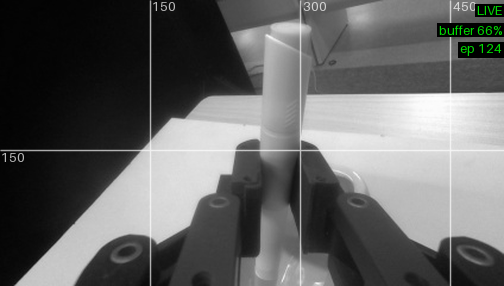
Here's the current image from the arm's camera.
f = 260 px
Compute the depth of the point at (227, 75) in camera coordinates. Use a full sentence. The camera is separated from the point at (227, 75) by 1449 mm.
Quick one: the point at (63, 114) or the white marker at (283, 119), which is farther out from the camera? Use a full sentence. Between the point at (63, 114) and the white marker at (283, 119), the one that lies farther from the camera is the point at (63, 114).
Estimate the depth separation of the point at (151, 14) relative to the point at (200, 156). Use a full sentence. Relative to the point at (200, 156), the point at (151, 14) is further back by 799 mm.
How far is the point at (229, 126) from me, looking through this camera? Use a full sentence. The range from the camera to the point at (229, 126) is 420 mm.
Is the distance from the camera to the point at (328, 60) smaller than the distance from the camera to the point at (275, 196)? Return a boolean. false
